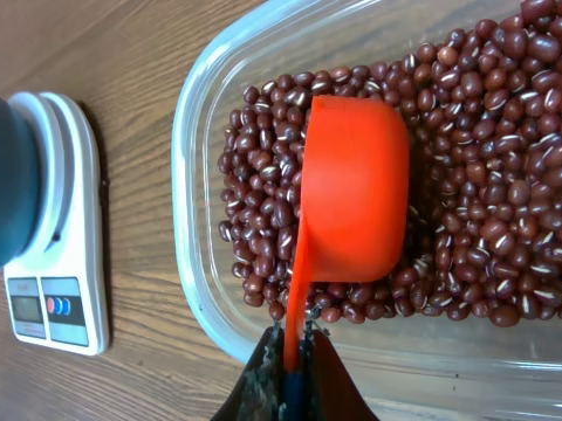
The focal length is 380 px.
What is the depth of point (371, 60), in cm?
17.9
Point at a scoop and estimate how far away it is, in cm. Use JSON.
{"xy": [356, 159], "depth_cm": 9.8}
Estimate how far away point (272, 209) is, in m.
0.130
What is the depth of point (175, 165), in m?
0.140
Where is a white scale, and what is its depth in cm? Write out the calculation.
Location: (54, 280)
Opposite edges: (44, 92), (59, 349)
Size in pixels = sqrt((59 - 44)**2 + (349 - 92)**2) = 257 px
Physical size ~ 21.3 cm
Distance from the camera = focal length * physical size / size in pixels = 380 * 21.3 / 257 = 31.5 cm
